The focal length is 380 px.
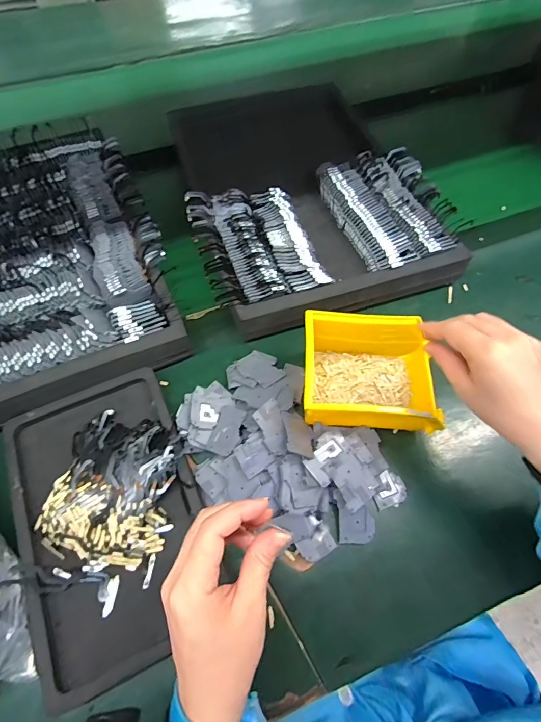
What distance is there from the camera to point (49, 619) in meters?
0.30

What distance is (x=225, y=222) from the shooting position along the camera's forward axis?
48.3 centimetres

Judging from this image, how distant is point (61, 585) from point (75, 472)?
0.09m

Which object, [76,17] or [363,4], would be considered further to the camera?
[76,17]

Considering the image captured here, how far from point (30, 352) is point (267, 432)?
254 mm

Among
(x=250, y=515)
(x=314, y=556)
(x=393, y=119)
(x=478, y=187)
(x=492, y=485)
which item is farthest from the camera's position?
(x=393, y=119)

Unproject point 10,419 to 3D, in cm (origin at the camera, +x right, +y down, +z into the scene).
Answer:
(-25.8, 5.8, 37.3)

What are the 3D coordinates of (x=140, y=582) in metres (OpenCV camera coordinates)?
(-0.112, 0.190, 0.323)

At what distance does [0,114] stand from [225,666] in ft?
3.97

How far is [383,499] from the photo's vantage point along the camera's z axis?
36.4cm

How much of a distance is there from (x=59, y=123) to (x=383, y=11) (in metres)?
1.04

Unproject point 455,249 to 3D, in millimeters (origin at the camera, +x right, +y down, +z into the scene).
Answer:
(222, -134, 451)

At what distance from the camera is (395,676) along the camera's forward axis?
0.42 metres

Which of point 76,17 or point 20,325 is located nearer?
point 20,325

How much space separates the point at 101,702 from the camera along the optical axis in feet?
0.97

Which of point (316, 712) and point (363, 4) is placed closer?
point (316, 712)

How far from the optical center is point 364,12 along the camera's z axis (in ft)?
3.62

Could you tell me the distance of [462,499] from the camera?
0.38 metres

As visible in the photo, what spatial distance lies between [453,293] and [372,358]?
0.16m

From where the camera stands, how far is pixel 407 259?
44.7 cm

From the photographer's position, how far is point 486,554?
363 millimetres

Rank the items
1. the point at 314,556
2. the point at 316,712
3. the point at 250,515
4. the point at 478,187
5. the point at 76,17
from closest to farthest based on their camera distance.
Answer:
the point at 250,515 → the point at 314,556 → the point at 316,712 → the point at 478,187 → the point at 76,17

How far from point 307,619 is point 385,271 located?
1.192 ft
